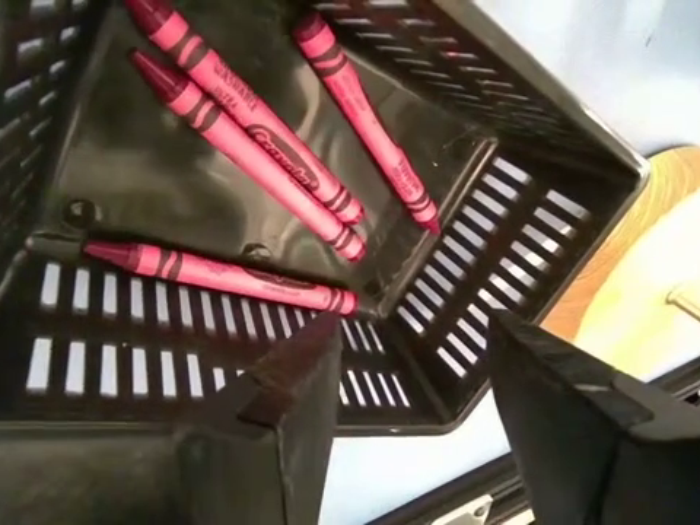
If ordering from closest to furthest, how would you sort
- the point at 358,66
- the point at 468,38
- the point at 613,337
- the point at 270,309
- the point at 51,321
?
the point at 468,38 → the point at 51,321 → the point at 358,66 → the point at 270,309 → the point at 613,337

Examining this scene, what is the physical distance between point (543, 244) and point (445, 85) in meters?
0.06

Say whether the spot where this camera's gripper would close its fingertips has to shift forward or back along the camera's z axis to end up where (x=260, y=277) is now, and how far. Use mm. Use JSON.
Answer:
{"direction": "forward", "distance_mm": 48}

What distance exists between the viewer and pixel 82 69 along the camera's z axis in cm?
11.1

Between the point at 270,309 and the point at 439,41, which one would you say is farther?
the point at 270,309

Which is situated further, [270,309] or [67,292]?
[270,309]

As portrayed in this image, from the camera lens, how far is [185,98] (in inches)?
4.65

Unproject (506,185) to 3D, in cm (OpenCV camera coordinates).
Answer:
(5.6, -2.7, 16.7)

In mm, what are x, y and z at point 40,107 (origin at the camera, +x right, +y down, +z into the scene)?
(-59, -30, 92)

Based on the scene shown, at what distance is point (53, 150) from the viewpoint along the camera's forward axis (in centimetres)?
11.6

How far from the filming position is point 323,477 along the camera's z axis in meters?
0.09

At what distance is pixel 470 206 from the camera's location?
0.578ft

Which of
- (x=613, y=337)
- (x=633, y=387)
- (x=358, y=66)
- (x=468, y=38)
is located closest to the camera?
(x=633, y=387)

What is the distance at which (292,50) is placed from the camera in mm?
129

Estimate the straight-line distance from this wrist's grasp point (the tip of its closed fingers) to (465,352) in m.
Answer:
0.07

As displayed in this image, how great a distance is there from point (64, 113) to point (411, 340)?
13.4cm

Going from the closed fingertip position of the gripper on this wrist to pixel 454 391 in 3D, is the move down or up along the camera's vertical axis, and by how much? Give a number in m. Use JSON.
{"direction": "down", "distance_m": 0.029}

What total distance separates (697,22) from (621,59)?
0.04 meters

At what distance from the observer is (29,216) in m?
0.12

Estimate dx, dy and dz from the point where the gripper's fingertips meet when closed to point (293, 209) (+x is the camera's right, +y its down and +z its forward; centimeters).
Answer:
(-3.2, -3.5, 3.8)

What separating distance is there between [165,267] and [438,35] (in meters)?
0.09

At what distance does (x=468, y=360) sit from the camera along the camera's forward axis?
17.0cm

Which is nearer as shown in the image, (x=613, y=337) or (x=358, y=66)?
(x=358, y=66)

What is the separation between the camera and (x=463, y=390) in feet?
0.56

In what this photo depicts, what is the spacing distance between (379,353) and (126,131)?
0.11 m

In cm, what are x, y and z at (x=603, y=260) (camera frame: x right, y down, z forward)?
(11.6, -0.1, 21.3)

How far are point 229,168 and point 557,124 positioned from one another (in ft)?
0.30
